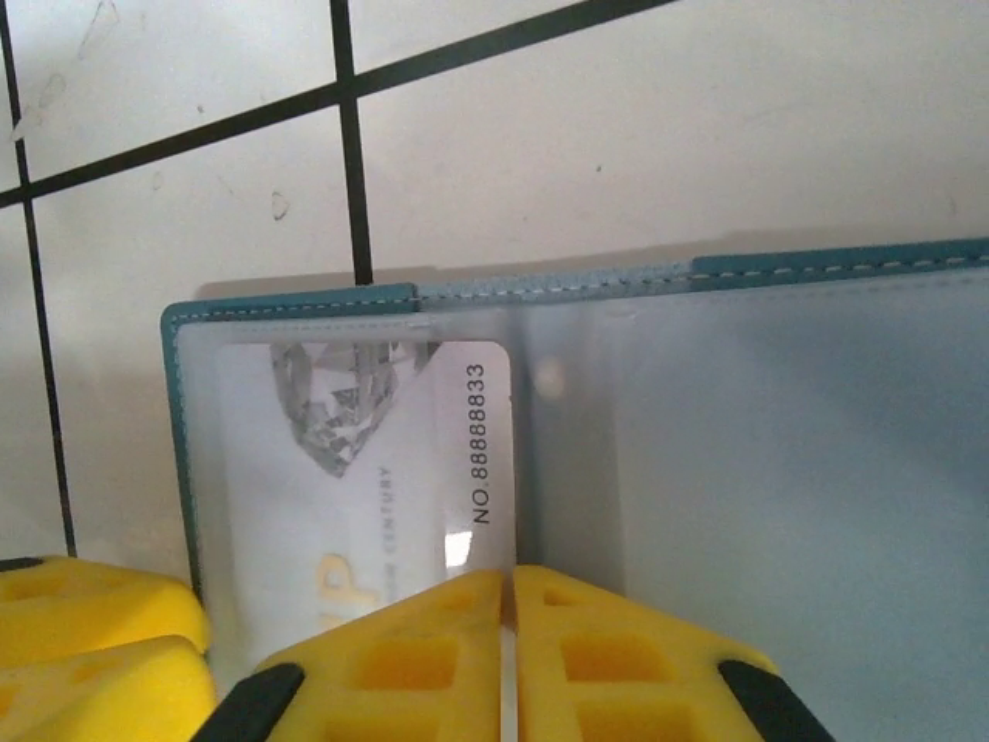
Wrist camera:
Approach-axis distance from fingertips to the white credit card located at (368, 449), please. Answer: 2.4cm
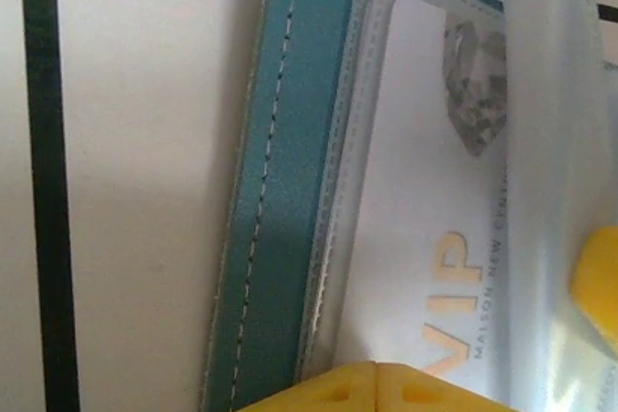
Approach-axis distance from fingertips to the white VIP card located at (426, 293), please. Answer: 1.4cm
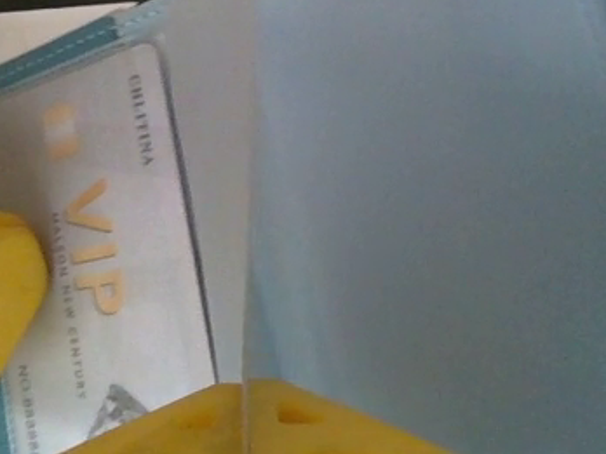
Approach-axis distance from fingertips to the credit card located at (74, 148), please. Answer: 6.8cm
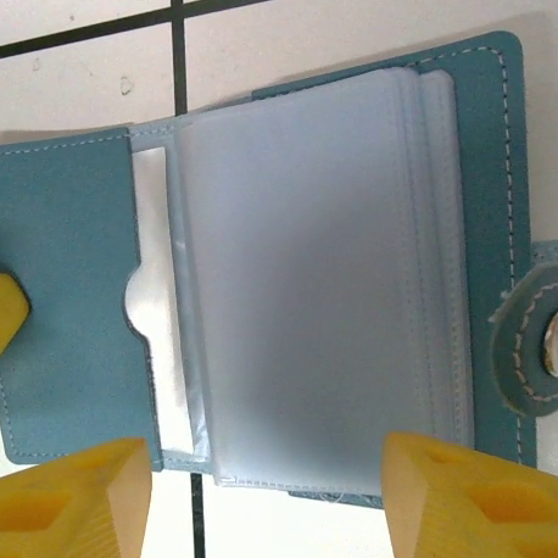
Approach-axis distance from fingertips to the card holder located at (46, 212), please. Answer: 7.3cm
